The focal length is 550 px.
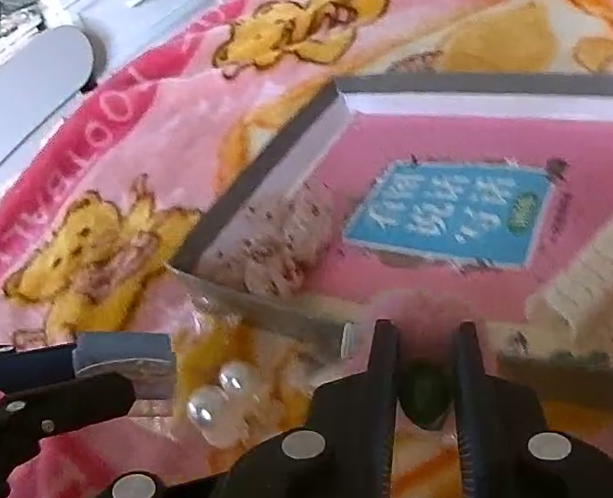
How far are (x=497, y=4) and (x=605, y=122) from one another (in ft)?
0.87

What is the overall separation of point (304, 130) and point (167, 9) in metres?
1.30

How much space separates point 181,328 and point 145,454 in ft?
0.30

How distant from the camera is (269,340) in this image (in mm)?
321

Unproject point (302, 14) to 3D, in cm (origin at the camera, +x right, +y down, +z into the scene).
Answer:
(-1.4, -28.9, 64.3)

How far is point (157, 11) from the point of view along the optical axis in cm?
147.2

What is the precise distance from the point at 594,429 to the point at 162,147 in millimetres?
481

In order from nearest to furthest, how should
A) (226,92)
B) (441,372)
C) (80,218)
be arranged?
(441,372) < (80,218) < (226,92)

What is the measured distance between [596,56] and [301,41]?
0.36 meters

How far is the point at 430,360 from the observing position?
0.12m

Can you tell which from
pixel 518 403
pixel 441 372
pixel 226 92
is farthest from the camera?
pixel 226 92

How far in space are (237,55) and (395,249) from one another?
422mm

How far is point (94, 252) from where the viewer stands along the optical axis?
0.46m

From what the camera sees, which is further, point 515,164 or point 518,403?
point 515,164

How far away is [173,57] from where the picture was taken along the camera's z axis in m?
0.66

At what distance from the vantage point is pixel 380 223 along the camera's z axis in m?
0.35

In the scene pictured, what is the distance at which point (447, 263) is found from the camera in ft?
1.01

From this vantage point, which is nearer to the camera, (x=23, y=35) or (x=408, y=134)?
(x=408, y=134)

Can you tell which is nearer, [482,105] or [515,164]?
[515,164]

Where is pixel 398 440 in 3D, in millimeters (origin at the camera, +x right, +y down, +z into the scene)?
(39, 89, 241)

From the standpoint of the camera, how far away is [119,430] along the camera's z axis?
30.9 cm

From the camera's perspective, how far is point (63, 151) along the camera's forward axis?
0.60 meters

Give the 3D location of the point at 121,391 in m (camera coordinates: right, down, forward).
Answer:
(-0.075, 0.056, 0.204)
